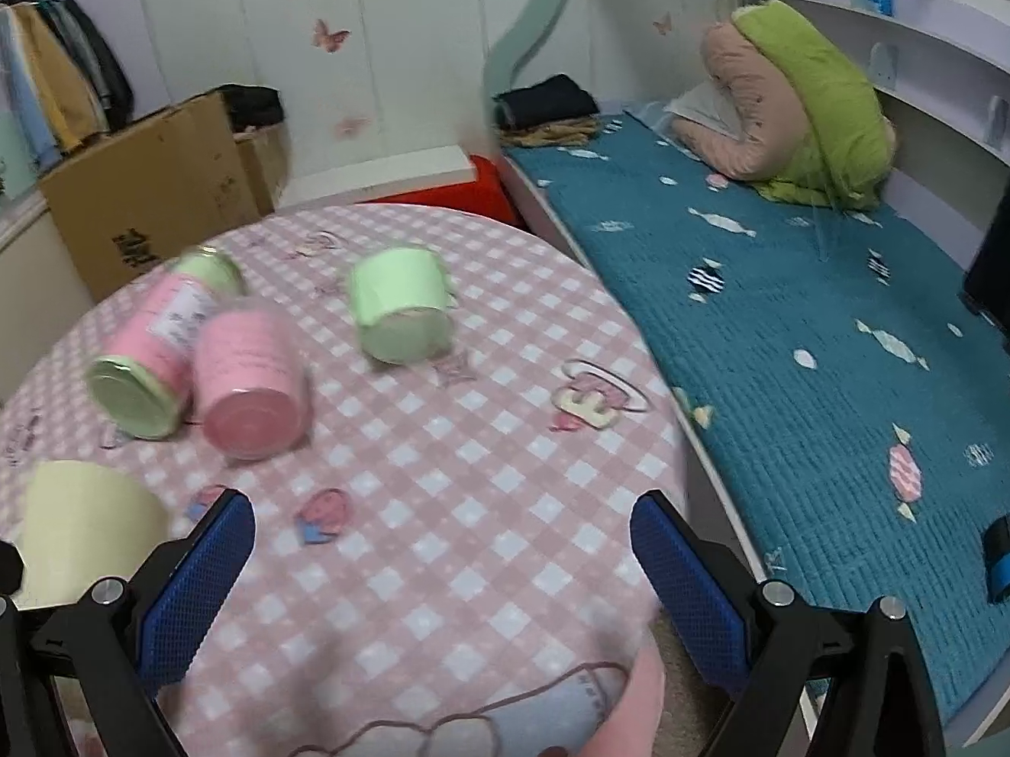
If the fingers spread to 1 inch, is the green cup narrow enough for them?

Nope

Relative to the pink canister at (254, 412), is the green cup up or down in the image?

Up

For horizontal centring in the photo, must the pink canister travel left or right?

Right

